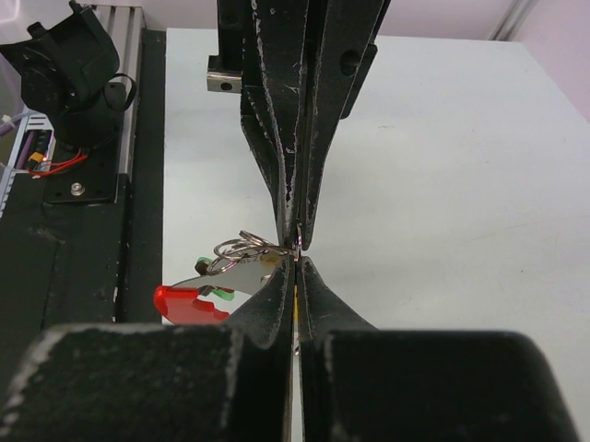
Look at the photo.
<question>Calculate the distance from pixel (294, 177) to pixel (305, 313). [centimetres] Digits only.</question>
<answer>8.3</answer>
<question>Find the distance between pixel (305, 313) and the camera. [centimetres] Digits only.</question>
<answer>8.8</answer>
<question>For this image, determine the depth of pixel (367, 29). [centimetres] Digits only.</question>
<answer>13.8</answer>
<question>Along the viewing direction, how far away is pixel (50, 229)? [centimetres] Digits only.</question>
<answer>36.8</answer>
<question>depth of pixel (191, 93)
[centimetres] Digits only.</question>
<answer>51.8</answer>
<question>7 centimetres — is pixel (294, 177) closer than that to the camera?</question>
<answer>Nope</answer>
